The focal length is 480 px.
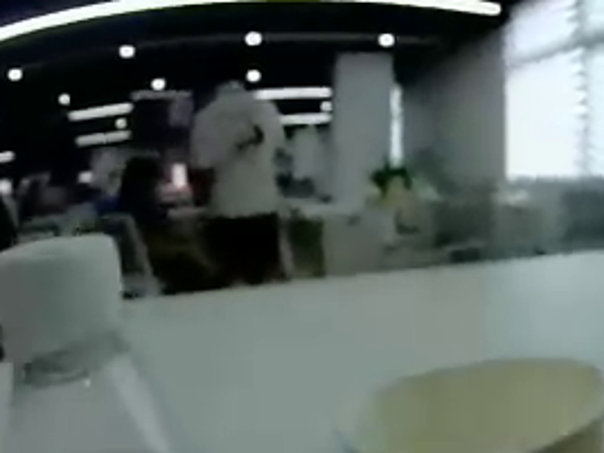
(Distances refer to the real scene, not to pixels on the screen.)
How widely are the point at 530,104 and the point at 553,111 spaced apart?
0.368 m

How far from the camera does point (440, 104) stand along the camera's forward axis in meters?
5.605

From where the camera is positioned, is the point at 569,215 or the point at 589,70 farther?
the point at 589,70

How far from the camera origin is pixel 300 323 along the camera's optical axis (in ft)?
2.085

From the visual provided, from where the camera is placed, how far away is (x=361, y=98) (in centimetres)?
551.4

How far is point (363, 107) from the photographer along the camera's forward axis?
549.9cm

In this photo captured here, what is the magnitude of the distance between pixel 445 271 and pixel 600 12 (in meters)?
3.160

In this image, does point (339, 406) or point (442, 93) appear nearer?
point (339, 406)

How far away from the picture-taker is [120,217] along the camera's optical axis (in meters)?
2.257

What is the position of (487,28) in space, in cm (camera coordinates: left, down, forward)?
(-180.1, -216.0, 452.5)

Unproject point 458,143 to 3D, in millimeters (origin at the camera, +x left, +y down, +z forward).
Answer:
(-1731, -968, 5182)

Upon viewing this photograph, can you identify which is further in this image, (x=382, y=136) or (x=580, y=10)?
(x=382, y=136)

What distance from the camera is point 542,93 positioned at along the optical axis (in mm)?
3643

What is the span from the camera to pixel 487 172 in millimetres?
4634

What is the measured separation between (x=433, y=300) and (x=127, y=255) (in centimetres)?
187.8

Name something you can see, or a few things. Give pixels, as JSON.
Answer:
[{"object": "clear plastic bottle", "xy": [82, 436]}]

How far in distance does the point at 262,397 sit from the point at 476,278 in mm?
525

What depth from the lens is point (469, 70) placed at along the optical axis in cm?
496.8
